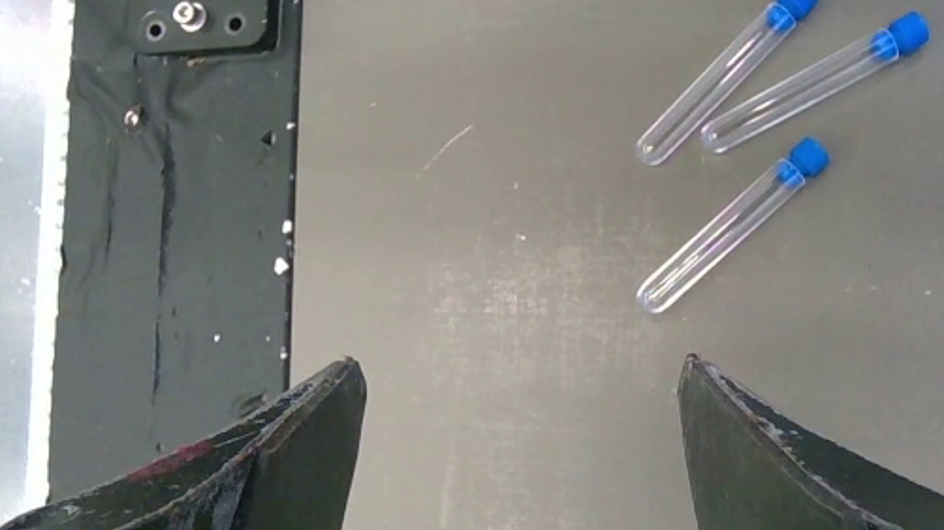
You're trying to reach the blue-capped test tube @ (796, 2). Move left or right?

Right.

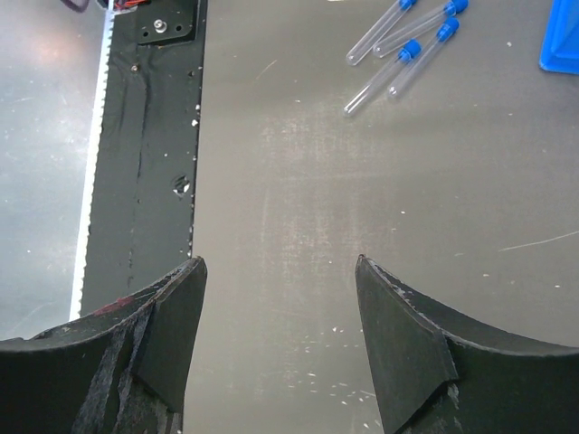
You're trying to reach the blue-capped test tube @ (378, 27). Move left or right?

Right.

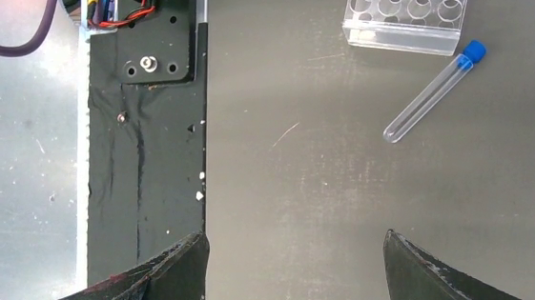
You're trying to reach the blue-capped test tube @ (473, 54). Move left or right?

Right.

